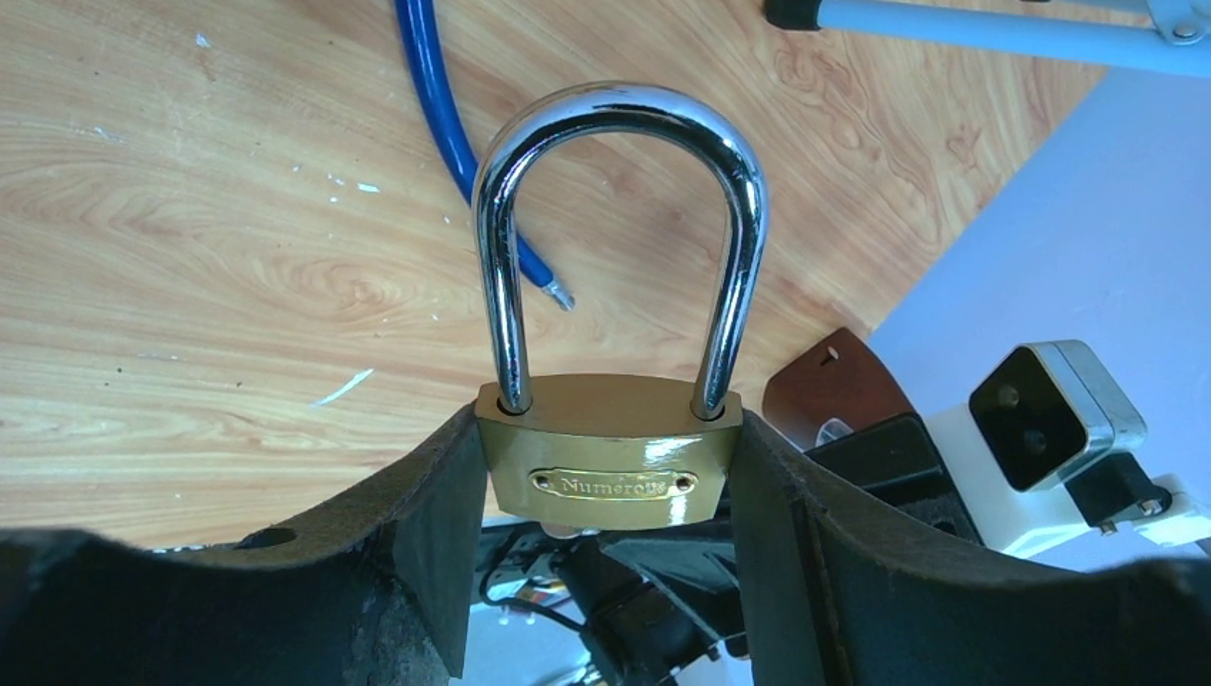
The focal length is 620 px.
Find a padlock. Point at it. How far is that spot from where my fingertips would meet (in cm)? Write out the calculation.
Where the fingertips would meet: at (610, 421), depth ≈ 14.9 cm
Padlock: at (607, 443), depth ≈ 12.6 cm
Ahead = object depth - fingertip depth = 12.6 - 14.9 = -2.3 cm
Right of the fingertips ≈ 0.0 cm
Down from the fingertips ≈ 0.2 cm
Distance = √(ahead² + right² + down²) = √((-2.3)² + 0.0² + 0.2²) = 2.3 cm
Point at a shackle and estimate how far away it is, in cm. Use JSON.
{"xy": [611, 106], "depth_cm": 9.4}
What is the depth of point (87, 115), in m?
0.175
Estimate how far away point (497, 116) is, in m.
0.250
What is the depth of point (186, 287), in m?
0.223
